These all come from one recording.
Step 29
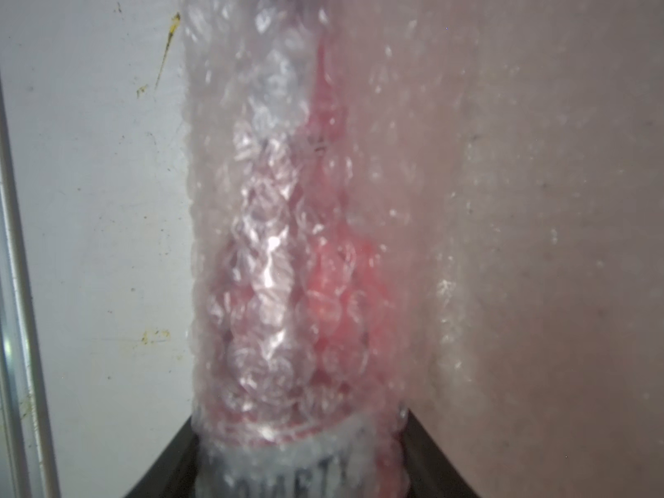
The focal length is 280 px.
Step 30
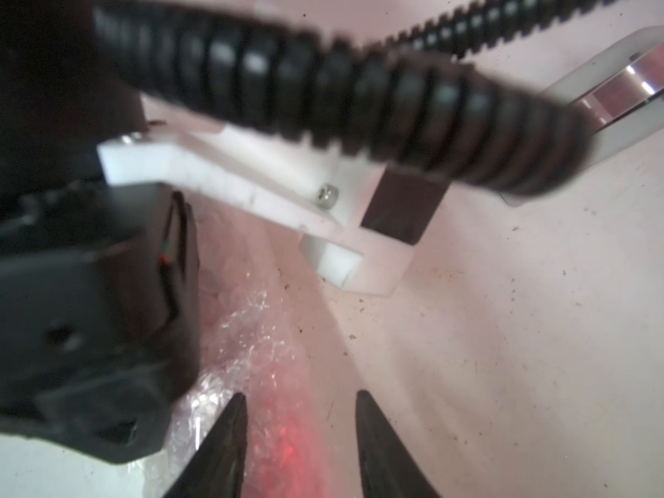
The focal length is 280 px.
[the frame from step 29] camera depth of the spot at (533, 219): 112 mm
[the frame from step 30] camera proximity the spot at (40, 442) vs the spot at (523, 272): The spot at (40, 442)
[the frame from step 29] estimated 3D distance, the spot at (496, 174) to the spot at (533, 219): 21 mm
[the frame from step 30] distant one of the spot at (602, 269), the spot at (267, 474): The spot at (602, 269)
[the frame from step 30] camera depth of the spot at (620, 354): 196 mm
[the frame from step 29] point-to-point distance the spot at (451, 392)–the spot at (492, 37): 127 mm
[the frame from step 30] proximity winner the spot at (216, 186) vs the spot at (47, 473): The spot at (216, 186)
